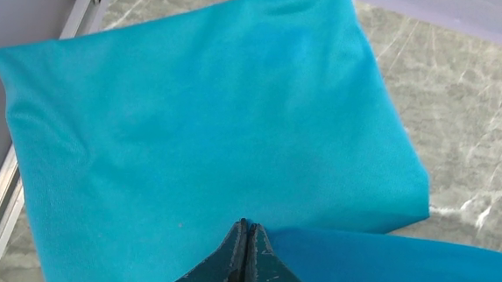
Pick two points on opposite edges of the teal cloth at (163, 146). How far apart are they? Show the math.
Actual size ≈ 23.8 cm
Endpoints: (23, 180), (387, 94)
Size in the image = √((387 - 23)² + (180 - 94)²) = 374 px
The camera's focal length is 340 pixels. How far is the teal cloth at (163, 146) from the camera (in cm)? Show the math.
Depth = focal length · actual size / size in the image = 340 · 23.8 / 374 = 21.6 cm
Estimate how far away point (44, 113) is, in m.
0.214
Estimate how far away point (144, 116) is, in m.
0.229
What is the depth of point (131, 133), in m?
0.226
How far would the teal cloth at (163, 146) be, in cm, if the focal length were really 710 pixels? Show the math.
Depth = focal length · actual size / size in the image = 710 · 23.8 / 374 = 45.2 cm
